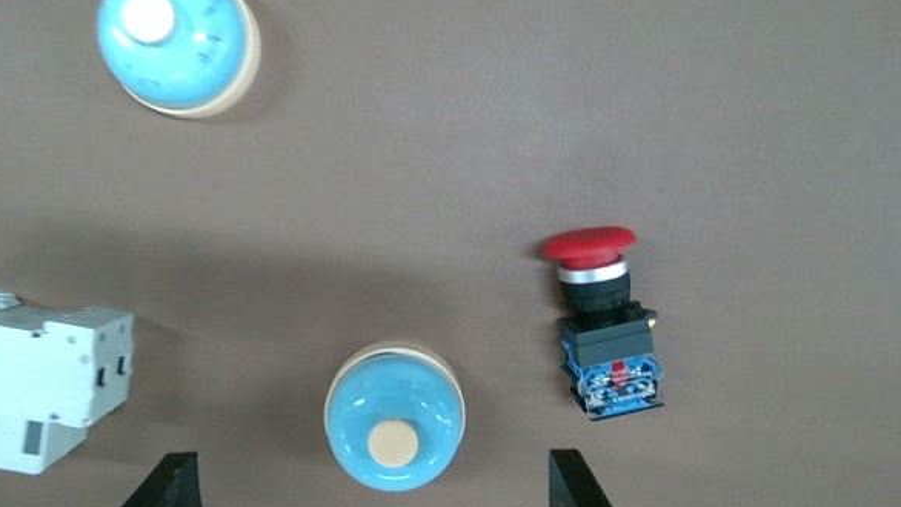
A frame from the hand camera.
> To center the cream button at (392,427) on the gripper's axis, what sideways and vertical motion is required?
Right 4 mm, then down 22 mm
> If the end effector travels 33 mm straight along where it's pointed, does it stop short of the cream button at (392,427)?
Yes
